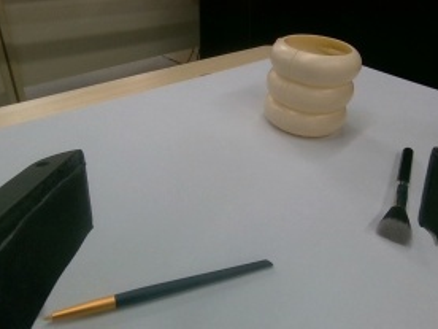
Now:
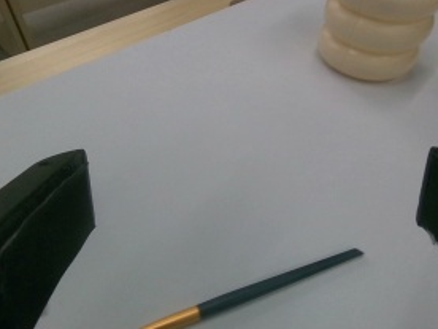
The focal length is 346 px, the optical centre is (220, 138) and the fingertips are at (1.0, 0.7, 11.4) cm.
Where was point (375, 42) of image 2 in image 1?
[305, 102]
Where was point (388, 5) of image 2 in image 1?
[312, 73]
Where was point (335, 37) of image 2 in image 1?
[276, 101]
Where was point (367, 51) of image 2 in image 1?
[301, 111]
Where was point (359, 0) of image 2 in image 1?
[288, 68]
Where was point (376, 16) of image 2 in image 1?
[305, 82]
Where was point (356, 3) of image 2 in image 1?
[286, 71]
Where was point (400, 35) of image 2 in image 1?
[326, 98]
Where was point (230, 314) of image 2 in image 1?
[143, 305]
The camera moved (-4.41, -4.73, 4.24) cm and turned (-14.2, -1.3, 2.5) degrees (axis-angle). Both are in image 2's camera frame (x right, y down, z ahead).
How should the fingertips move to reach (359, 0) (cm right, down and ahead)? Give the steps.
Same point in image 1: (288, 68)
Lens distortion: small
Corrected for the turn = (288, 68) rotated by (14.2, 1.3, -2.5) degrees = (297, -32)
Disparity in x = 297 − 359 = -62 px
Pixels from centre = 297 − 220 = 77 px
Depth = (focal length × move right − pixels from centre × move ahead) ÷ disparity = (346 × (-4.41) − 77 × 4.24) ÷ (-62) = (-1525.86 − 326.48) ÷ (-62) = -1852.34 ÷ (-62) = 29.9 cm
Right of the camera = (x − centre x) × depth ÷ focal length = (359 − 220) × 29.9 ÷ 346 = 12.0 cm
Down from the camera = (y − centre y) × depth ÷ focal length = (0 − 138) × 29.9 ÷ 346 = -11.9 cm
Offset = (right, down, depth) − fingertips = (12.0, -11.9, 29.9) − (1.0, 0.7, 11.4) = (11.0, -12.6, 18.5) cm
Between the fingers? no
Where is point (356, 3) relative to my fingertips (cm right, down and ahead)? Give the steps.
Same point in image 1: (286, 71)
Lens distortion: small
Corrected for the turn = (286, 71) rotated by (14.2, 1.3, -2.5) degrees = (295, -28)
Disparity in x = 295 − 356 = -61 px
Pixels from centre = 295 − 220 = 75 px
Depth = (focal length × move right − pixels from centre × move ahead) ÷ disparity = (346 × (-4.41) − 75 × 4.24) ÷ (-61) = (-1525.86 − 318) ÷ (-61) = -1843.86 ÷ (-61) = 30.2 cm
Right of the camera = (x − centre x) × depth ÷ focal length = (356 − 220) × 30.2 ÷ 346 = 11.9 cm
Down from the camera = (y − centre y) × depth ÷ focal length = (3 − 138) × 30.2 ÷ 346 = -11.8 cm
Offset = (right, down, depth) − fingertips = (11.9, -11.8, 30.2) − (1.0, 0.7, 11.4) = (10.9, -12.5, 18.8) cm
Between the fingers? no
